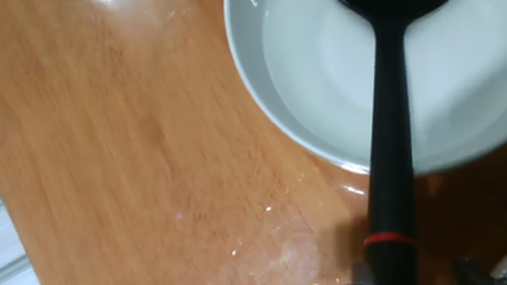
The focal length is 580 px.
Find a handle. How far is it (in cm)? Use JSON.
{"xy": [390, 241], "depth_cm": 24.0}
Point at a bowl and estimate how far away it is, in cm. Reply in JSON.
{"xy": [493, 44], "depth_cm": 34.5}
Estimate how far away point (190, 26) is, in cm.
38.9
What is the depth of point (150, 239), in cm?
36.8
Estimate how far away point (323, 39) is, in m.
0.358
